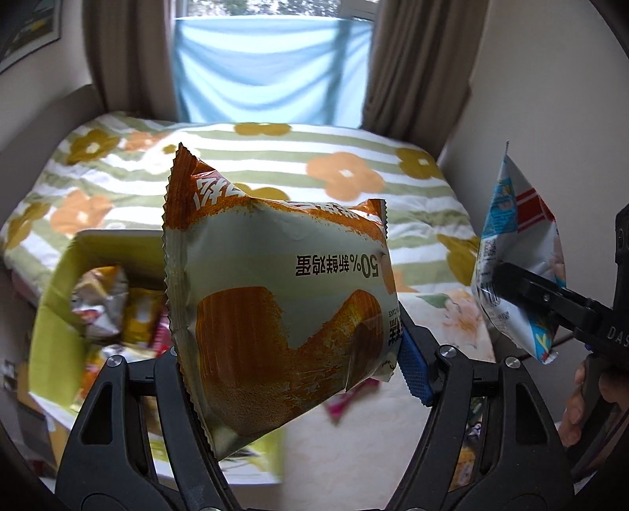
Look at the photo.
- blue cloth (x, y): [267, 67]
